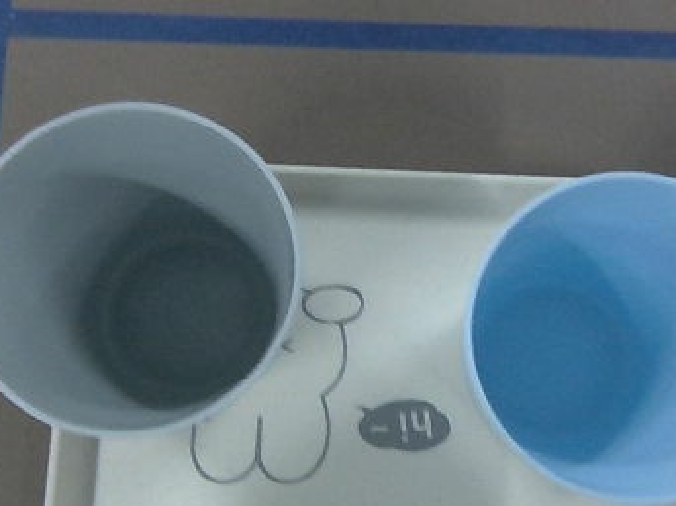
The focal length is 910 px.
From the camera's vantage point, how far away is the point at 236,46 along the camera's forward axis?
1.004 ft

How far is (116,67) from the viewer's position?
304mm

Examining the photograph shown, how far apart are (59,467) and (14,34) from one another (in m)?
0.141

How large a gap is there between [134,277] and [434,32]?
0.127 meters

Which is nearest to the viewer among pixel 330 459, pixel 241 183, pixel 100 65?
pixel 241 183

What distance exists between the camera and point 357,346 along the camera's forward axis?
283mm

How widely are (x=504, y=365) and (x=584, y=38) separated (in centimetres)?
11.5

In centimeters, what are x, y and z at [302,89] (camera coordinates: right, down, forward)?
(-1.1, -5.3, 30.3)

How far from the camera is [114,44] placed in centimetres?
30.6

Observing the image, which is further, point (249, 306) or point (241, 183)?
point (249, 306)

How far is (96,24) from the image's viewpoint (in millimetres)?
307

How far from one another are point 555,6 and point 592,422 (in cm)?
13.9

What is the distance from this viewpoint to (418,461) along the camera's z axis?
0.277m

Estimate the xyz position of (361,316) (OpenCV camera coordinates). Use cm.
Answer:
(0.7, 2.0, 28.5)

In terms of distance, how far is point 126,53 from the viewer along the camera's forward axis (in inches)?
12.01

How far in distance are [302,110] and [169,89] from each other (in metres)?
0.044

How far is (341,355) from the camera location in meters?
0.283

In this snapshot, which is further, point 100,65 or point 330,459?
point 100,65

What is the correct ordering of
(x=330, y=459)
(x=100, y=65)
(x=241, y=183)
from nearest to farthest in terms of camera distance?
(x=241, y=183), (x=330, y=459), (x=100, y=65)

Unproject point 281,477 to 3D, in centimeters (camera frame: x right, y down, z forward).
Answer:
(-1.7, 6.8, 27.5)

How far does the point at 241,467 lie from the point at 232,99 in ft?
0.388

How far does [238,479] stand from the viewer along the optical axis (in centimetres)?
27.4
